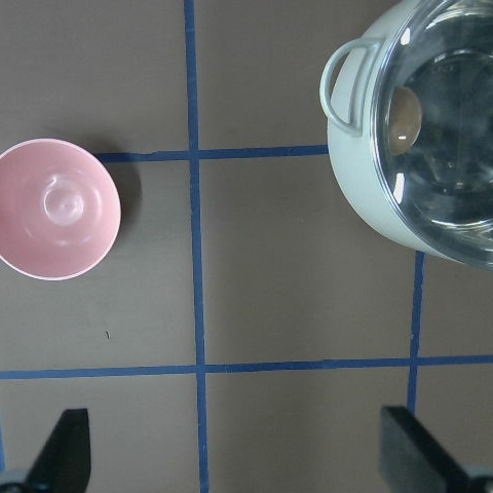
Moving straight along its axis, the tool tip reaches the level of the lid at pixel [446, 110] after 309 millimeters.
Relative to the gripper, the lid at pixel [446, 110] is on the right.
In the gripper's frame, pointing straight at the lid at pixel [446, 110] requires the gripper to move up.
